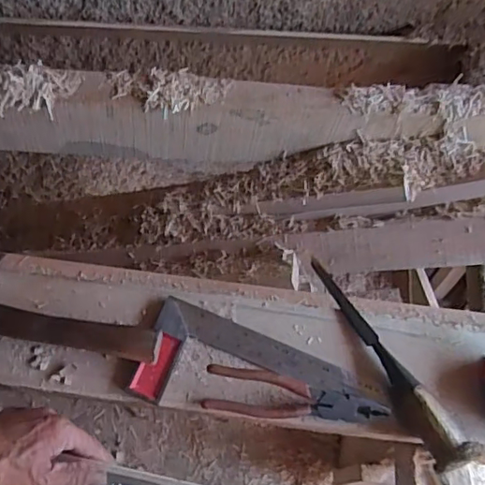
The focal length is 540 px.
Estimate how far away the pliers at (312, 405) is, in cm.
58.4
